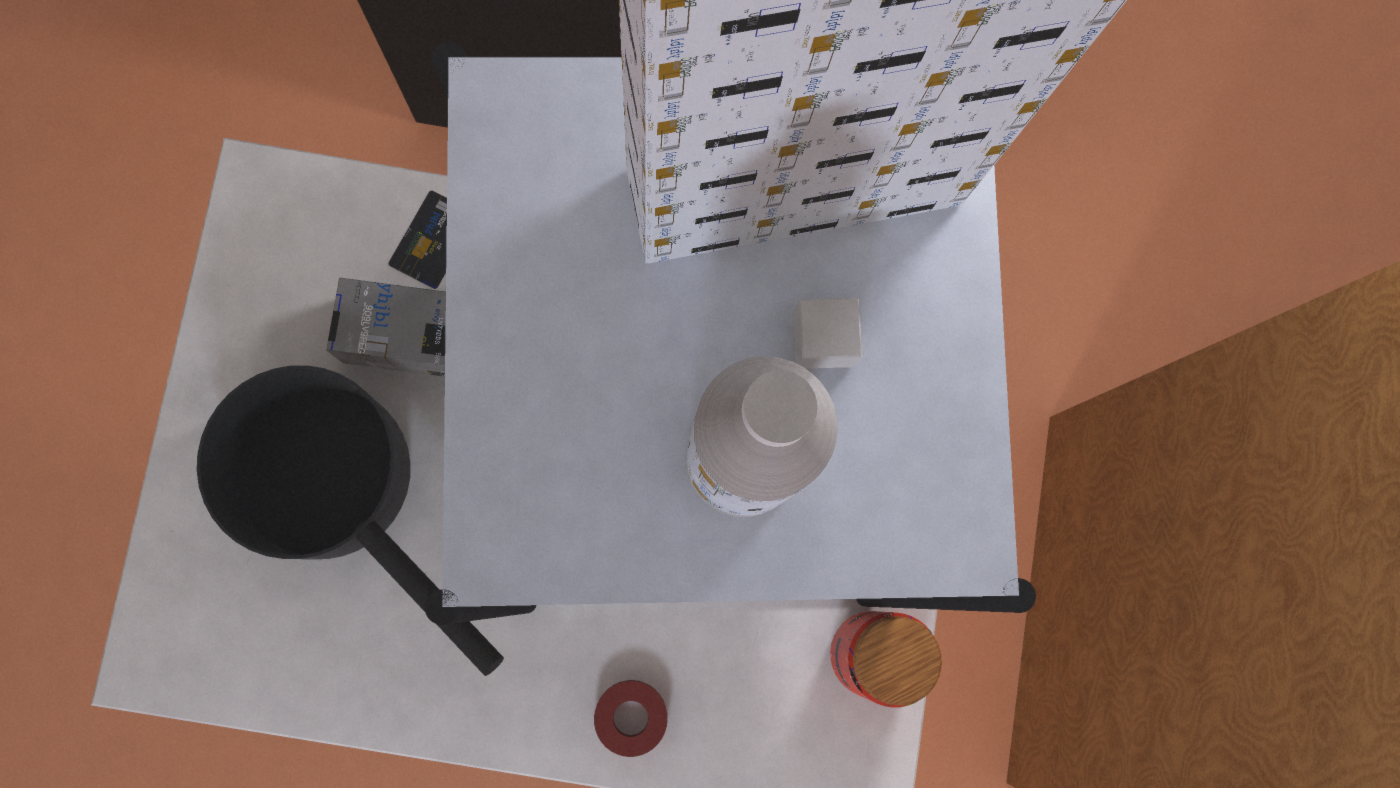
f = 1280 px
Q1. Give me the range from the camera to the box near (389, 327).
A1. 1.168 meters.

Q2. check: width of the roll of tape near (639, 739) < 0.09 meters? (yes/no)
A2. Yes.

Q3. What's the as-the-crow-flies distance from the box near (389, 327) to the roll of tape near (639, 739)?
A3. 0.439 meters.

